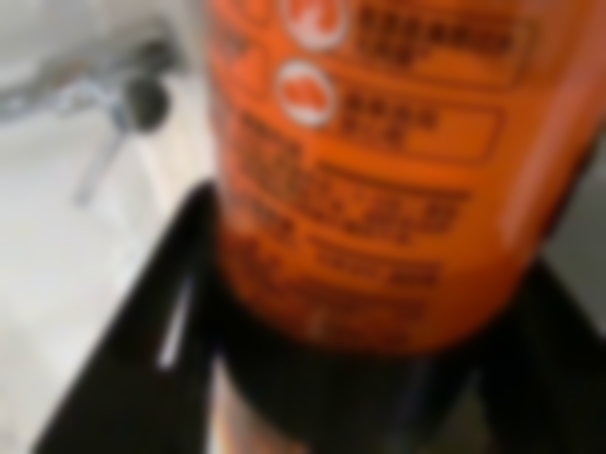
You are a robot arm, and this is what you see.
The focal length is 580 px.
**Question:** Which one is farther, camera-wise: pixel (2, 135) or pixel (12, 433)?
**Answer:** Pixel (12, 433).

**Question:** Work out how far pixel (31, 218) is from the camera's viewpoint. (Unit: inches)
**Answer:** About 21.3 in.

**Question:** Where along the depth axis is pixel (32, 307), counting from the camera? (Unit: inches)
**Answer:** About 23.5 in.

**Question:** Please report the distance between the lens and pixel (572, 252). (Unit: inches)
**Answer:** About 19.3 in.

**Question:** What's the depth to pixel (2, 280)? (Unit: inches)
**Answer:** About 22.1 in.

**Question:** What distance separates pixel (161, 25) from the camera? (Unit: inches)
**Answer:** About 17.9 in.

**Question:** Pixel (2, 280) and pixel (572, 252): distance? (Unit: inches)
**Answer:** About 21.1 in.

